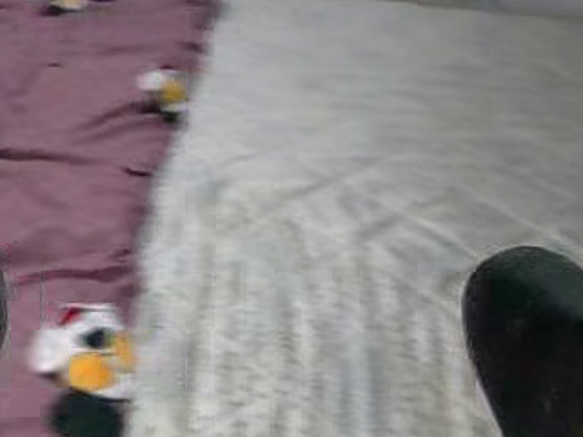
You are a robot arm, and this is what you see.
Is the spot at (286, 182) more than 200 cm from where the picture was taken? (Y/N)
N

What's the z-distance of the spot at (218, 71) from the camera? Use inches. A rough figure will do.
39 in

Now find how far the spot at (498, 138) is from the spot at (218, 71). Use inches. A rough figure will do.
14 in

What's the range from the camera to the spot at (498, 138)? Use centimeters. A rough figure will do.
93 cm

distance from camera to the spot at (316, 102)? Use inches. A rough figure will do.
37 in

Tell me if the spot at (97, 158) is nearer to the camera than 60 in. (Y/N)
Y

